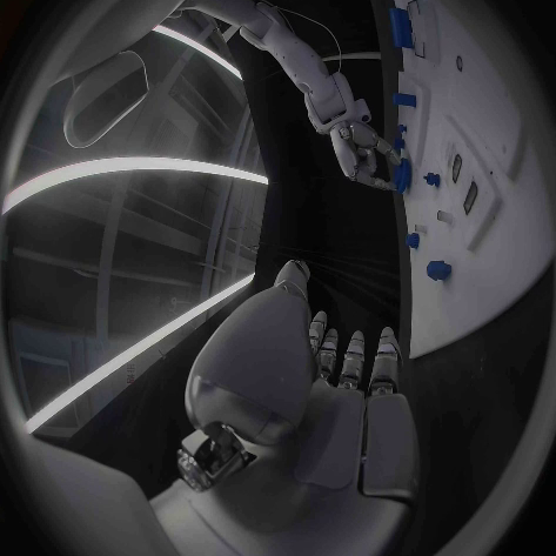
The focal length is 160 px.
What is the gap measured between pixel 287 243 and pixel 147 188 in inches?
71.38

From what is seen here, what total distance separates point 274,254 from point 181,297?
1.500 meters

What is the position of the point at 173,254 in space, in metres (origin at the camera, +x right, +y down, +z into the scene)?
(-1.377, -0.250, 1.863)

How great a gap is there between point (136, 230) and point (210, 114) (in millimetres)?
1836

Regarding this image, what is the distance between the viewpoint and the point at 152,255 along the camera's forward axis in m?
1.623

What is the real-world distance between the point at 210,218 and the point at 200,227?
23.7 centimetres

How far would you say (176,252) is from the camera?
190.4 centimetres

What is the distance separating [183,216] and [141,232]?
2.174 feet

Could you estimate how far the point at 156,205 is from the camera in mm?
1644

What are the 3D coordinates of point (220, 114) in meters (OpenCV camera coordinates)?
(-0.983, -2.220, 2.106)

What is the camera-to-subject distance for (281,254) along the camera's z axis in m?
1.446

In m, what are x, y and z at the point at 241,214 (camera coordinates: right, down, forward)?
(-0.638, -0.890, 2.708)

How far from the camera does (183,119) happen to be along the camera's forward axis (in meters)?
1.621

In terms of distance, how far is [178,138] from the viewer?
65.28 inches

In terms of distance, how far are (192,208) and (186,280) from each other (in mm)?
844

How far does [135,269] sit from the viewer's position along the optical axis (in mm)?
1461

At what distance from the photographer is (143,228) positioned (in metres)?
1.473

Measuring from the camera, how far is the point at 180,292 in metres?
2.019
